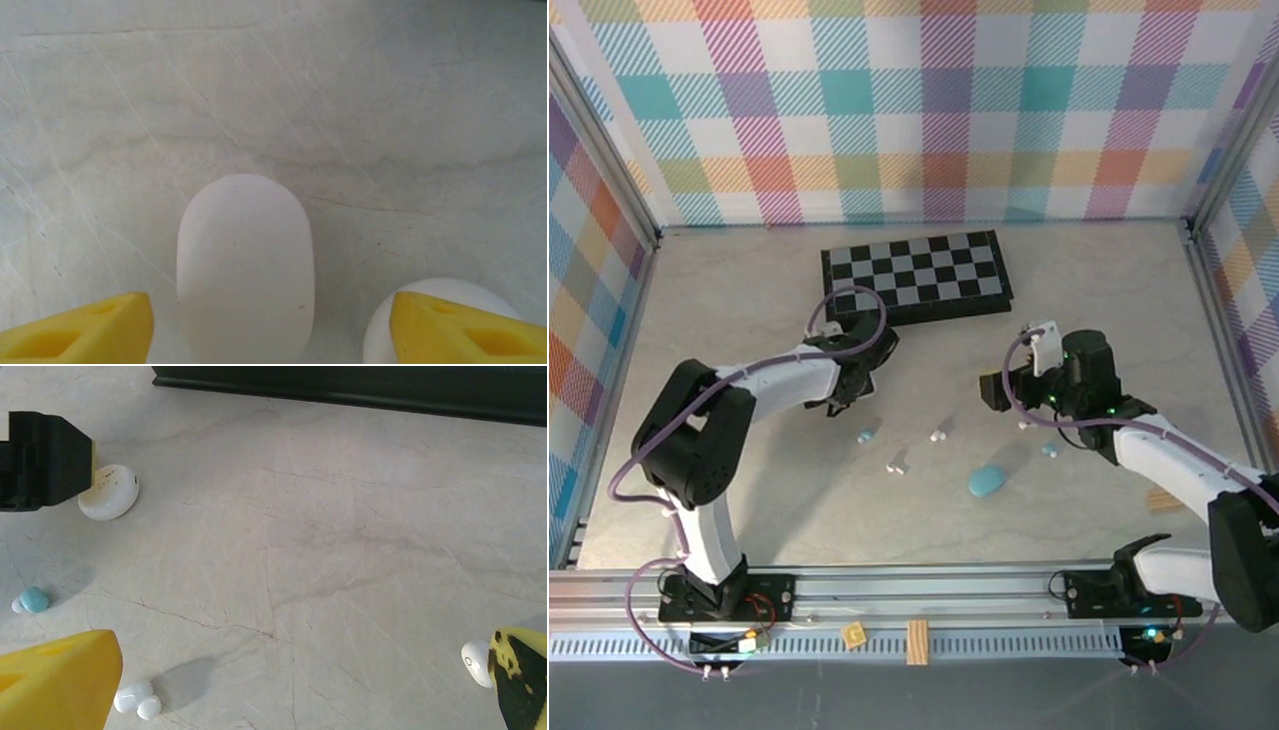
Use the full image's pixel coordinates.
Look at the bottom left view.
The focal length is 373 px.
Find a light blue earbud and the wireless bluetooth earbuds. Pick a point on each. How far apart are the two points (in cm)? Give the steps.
Light blue earbud: at (33, 601), depth ≈ 26.4 cm
Wireless bluetooth earbuds: at (137, 698), depth ≈ 21.8 cm
Difference across the image ≈ 10.5 cm
Depth difference = 26.4 - 21.8 = 4.6 cm
Distance = sqrt(difference across the image^2 + depth difference^2) = sqrt(10.5^2 + 4.6^2) = 11.5 cm
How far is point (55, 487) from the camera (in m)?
0.239
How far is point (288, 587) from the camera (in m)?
0.230
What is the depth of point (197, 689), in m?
0.213
